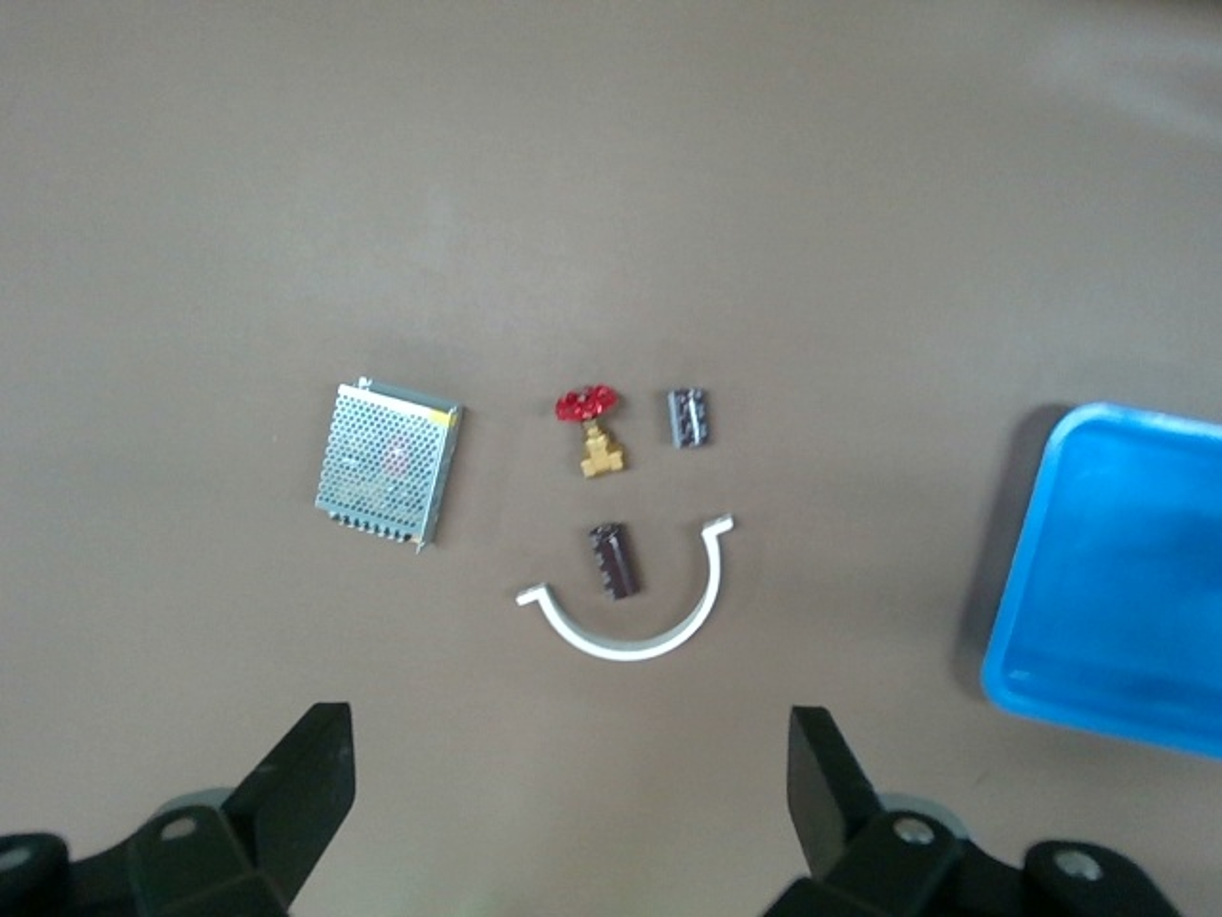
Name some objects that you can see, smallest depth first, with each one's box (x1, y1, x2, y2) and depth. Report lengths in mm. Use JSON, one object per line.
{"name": "blue plastic tray", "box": [983, 403, 1222, 757], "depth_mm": 628}
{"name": "white curved handle", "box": [517, 516, 733, 661], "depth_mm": 655}

